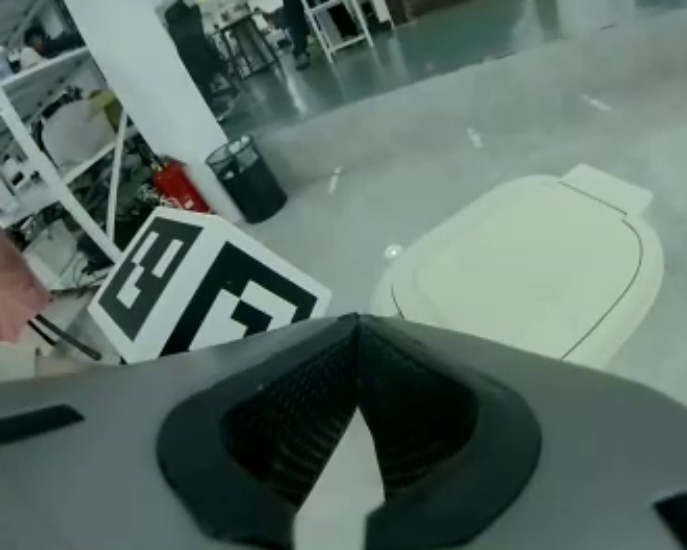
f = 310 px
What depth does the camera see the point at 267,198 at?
Maybe 51.9 inches.
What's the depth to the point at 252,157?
48.7 inches, roughly.
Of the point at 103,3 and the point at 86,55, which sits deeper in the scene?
The point at 86,55 lies farther out.
